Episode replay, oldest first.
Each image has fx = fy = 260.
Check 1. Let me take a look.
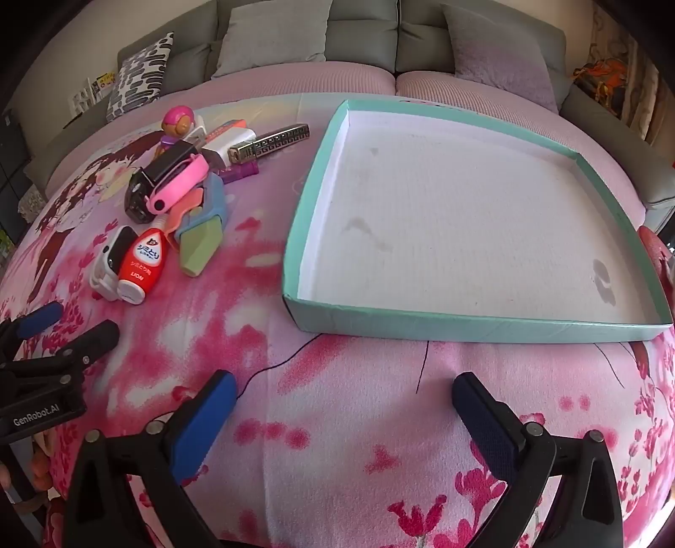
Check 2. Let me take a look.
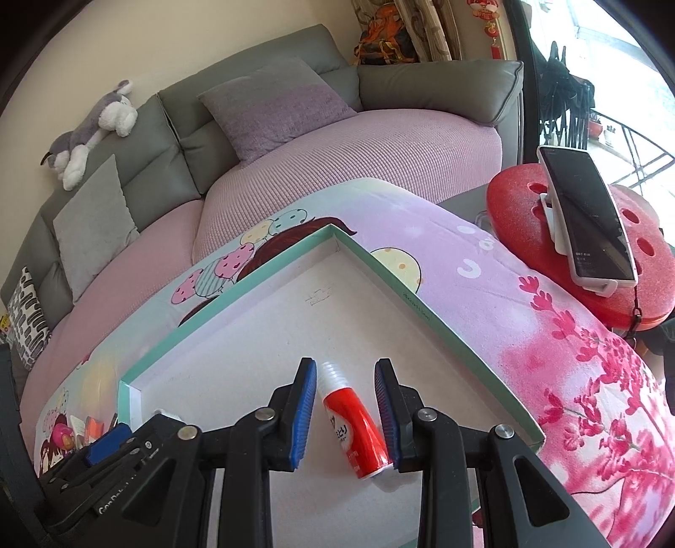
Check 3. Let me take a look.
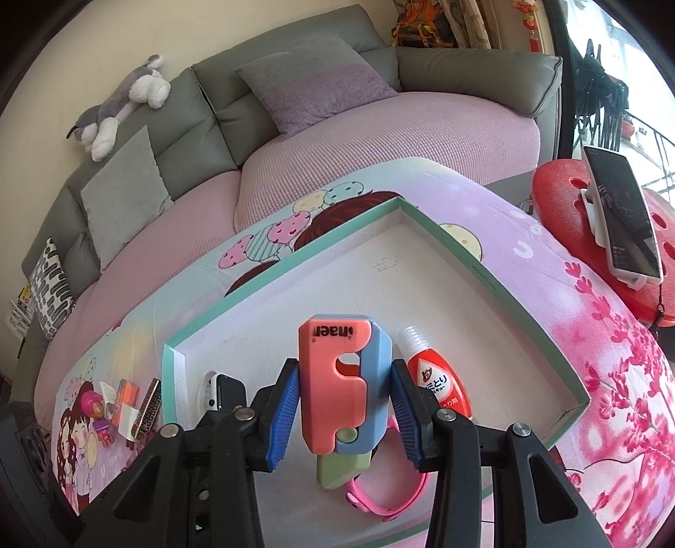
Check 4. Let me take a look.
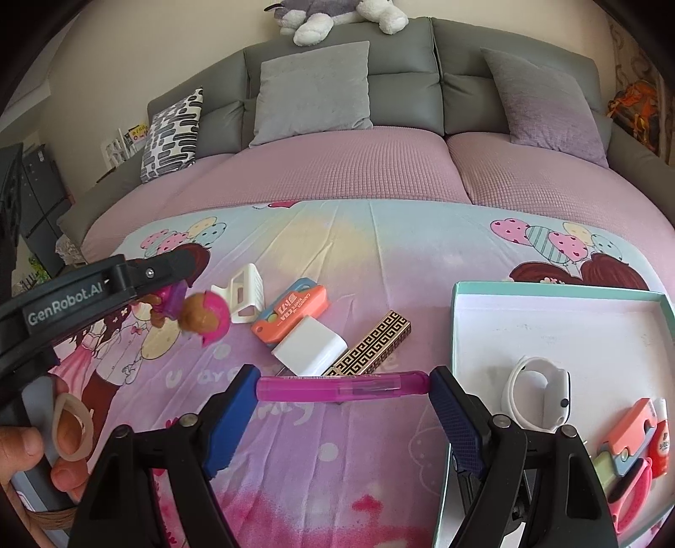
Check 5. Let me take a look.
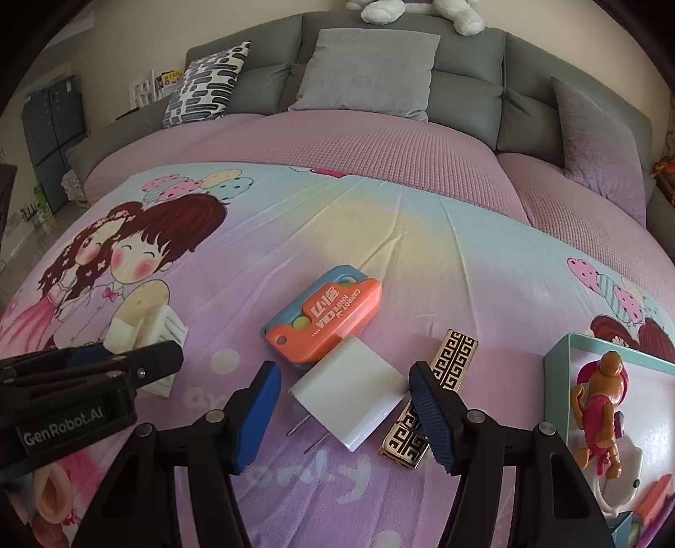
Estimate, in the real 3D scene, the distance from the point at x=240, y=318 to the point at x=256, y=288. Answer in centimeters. Around 2.6cm, point to point.
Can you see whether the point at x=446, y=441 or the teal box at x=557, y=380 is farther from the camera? The teal box at x=557, y=380 is farther.
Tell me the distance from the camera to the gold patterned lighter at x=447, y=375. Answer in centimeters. 12.1cm from the camera.
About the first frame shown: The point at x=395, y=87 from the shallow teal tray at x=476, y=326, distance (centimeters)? Looks like 70.1cm.
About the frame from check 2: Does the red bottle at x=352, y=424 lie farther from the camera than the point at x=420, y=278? no
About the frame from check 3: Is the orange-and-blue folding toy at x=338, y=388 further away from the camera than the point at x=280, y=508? no
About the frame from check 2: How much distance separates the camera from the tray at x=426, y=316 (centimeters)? Roughly 15.4cm from the viewpoint.
